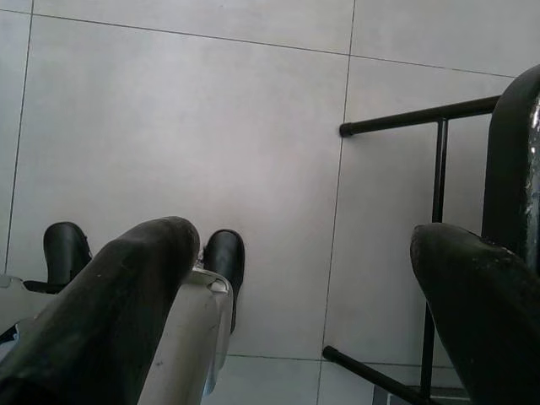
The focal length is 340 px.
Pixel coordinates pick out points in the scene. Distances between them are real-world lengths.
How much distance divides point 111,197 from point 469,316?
61.8 cm

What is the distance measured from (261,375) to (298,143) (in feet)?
1.421

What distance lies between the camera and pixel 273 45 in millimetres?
618

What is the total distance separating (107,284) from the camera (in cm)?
6.3

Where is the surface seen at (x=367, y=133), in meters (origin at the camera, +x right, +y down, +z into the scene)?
(0.183, -0.122, 0.643)

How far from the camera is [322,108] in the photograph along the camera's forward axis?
0.633 m

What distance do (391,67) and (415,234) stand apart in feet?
2.053

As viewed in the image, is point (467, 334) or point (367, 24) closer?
point (467, 334)

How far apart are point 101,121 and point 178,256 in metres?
0.591

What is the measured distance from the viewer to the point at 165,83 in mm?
602

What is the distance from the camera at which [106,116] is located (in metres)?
0.595

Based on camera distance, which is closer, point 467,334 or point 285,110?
point 467,334

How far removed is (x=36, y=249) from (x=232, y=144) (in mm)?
388

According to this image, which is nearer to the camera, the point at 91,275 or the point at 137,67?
the point at 91,275

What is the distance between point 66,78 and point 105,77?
0.065m

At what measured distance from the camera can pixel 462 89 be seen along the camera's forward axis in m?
0.652

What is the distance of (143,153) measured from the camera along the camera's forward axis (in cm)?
60.2

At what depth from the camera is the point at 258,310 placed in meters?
0.632

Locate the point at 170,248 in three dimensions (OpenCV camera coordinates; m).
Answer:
(-0.025, 0.013, 0.086)

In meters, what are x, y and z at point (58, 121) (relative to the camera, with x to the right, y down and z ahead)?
(-0.366, -0.133, 0.589)

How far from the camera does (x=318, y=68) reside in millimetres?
629
